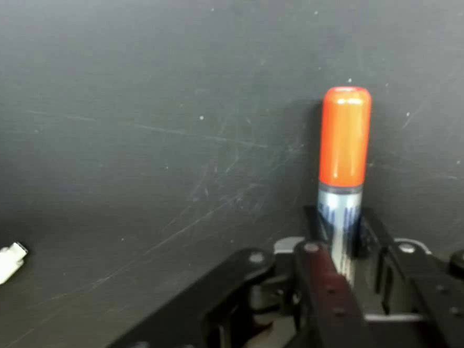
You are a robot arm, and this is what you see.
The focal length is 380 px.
Question: How long is the red cap located at (346, 137), as best you can tell?
1. 10 mm 2. 74 mm 3. 38 mm 4. 20 mm
Answer: 3

Question: Determine the distance from the marker located at (342, 178) to the red cap located at (346, 137). No need to be exact.
Answer: 16 mm

Question: Is the red cap located at (346, 137)'s width under 40 mm?
1. Yes 2. No
Answer: 1

Question: How far is the marker located at (342, 178) from me, looking through this camera?
1. 34 mm 2. 151 mm 3. 72 mm
Answer: 2

